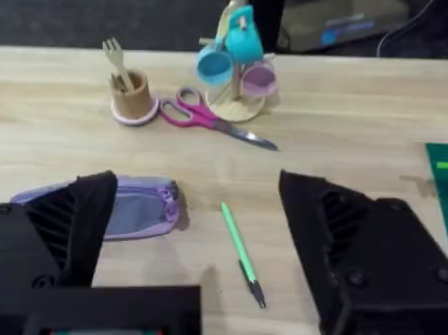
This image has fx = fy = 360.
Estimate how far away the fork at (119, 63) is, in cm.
54.3
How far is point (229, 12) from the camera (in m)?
0.468
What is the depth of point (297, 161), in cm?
55.1
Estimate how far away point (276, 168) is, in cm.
54.5
